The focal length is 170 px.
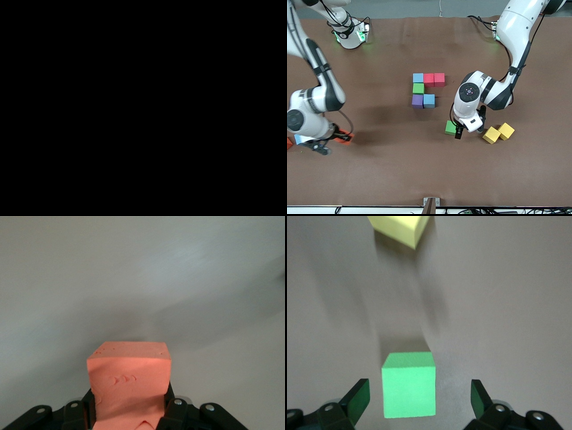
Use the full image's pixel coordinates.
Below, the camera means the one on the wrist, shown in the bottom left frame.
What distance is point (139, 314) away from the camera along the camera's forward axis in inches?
10.12

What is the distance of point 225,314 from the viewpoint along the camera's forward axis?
261mm

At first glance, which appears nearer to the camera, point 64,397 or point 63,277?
point 63,277

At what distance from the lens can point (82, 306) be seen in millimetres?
253

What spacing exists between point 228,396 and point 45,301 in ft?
1.070

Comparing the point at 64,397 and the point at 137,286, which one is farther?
the point at 64,397

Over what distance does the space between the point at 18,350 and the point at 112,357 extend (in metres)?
0.223

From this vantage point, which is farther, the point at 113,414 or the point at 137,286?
the point at 137,286

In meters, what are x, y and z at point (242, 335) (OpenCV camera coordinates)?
(0.155, 0.019, 0.268)

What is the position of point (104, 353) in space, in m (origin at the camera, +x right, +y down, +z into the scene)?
(-0.030, 0.023, 0.131)

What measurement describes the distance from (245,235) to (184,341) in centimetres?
17.3

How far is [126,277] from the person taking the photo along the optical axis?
247 mm

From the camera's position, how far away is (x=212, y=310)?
0.850 ft

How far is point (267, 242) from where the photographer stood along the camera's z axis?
0.243 metres

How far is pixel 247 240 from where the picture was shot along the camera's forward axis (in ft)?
0.795

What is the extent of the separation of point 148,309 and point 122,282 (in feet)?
0.177

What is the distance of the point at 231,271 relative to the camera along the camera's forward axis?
24.9 centimetres
